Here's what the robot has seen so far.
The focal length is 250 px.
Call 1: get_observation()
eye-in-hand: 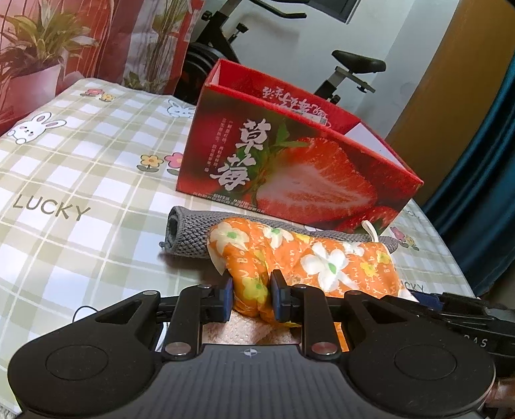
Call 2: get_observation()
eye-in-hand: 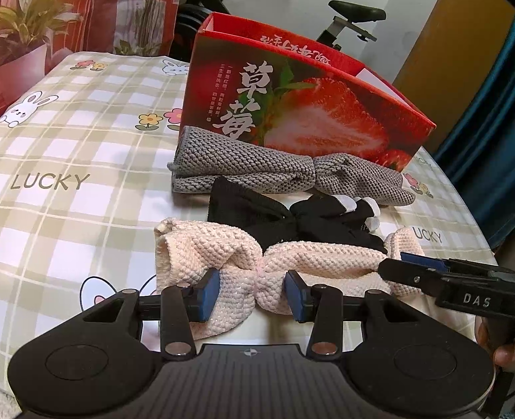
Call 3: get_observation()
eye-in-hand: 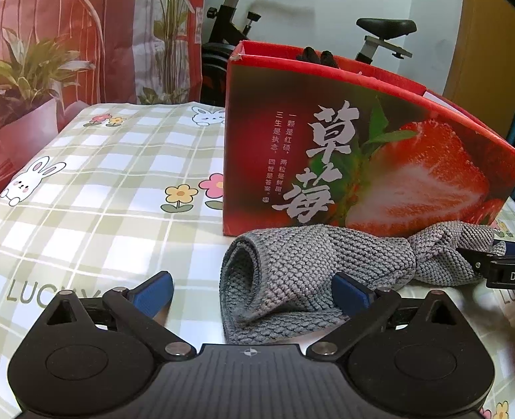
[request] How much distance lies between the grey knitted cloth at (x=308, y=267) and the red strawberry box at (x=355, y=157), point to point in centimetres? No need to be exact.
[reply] 7 cm
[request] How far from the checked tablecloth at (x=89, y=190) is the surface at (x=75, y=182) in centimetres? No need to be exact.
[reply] 3 cm
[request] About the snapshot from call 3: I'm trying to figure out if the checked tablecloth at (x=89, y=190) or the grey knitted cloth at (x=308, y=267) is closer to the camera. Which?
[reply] the grey knitted cloth
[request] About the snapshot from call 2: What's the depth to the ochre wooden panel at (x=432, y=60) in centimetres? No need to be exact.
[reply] 57 cm
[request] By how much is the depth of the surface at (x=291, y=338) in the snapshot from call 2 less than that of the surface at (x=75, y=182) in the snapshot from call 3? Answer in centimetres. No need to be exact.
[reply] 5 cm
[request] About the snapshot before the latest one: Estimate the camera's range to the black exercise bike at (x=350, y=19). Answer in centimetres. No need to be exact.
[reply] 76 cm
